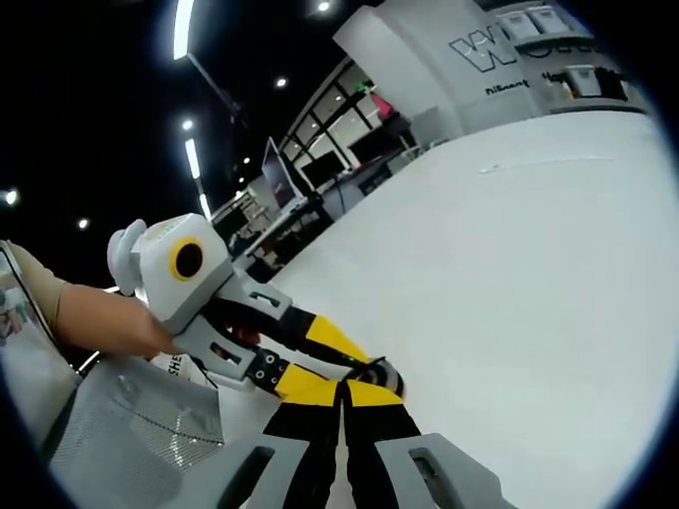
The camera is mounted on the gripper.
[request] Could you work out the distance between the spot at pixel (436, 256) and the spot at pixel (456, 388)? Answer in centimeters.
[reply] The distance of the spot at pixel (436, 256) from the spot at pixel (456, 388) is about 15.8 cm.
[request] What's the depth of the spot at pixel (271, 88) in this frame? Answer in centimeters.
[reply] In this image, the depth of the spot at pixel (271, 88) is roughly 216.4 cm.
[request] Calculate the distance from the spot at pixel (371, 268) to the spot at pixel (347, 238). Answer in centimeters.
[reply] The real-world distance between the spot at pixel (371, 268) and the spot at pixel (347, 238) is approximately 19.2 cm.
[request] Estimate how far from the lens the spot at pixel (371, 268) is. Answer in centimeters.
[reply] From the viewpoint of this photo, the spot at pixel (371, 268) is 30.1 cm away.
[request] how far is it the spot at pixel (395, 250) to the spot at pixel (323, 150)
Answer in centimeters.
[reply] Measured point to point, the spot at pixel (395, 250) and the spot at pixel (323, 150) are 389.1 cm apart.
[request] I'm checking: the spot at pixel (395, 250) further than 72 cm from the camera? Yes or no?
[reply] No.
[request] distance from camera to the spot at pixel (456, 388)? Answer in centimeters.
[reply] The spot at pixel (456, 388) lies at roughly 11.0 cm from the camera.
